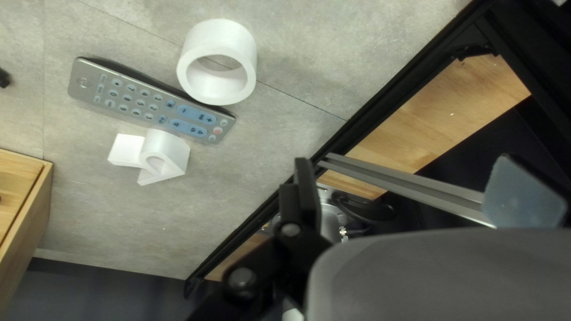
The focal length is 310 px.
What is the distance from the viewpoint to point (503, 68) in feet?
1.047

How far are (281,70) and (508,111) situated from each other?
0.265m

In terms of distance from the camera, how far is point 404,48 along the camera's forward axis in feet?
0.979

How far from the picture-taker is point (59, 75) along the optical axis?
0.312m

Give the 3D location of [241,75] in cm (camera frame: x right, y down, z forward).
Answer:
(-4.0, -8.8, 30.9)

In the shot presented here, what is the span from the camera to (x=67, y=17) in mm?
268

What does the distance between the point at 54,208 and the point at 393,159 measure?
521mm

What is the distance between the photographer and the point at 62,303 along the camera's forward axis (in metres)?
0.739

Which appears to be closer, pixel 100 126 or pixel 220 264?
pixel 100 126

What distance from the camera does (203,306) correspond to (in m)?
0.094

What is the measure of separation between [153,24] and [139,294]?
754 mm

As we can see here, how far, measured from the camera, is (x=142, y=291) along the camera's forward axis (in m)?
0.830

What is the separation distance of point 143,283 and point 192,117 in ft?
2.225

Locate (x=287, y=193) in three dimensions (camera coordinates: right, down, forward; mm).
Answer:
(2, 11, 136)

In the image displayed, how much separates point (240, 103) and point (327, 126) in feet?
0.345

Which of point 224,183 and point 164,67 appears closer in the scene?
point 164,67

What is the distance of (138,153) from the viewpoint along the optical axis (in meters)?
0.368

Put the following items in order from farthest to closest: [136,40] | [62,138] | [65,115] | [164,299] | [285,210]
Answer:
[164,299] > [62,138] > [65,115] > [136,40] > [285,210]

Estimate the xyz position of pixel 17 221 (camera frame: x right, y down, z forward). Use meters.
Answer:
(-0.298, 0.061, 0.360)

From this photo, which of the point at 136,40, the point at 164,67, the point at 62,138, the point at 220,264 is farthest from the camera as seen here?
the point at 220,264

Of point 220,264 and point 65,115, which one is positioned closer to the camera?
point 65,115

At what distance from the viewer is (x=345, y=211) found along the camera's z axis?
0.482m

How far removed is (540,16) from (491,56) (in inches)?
3.73
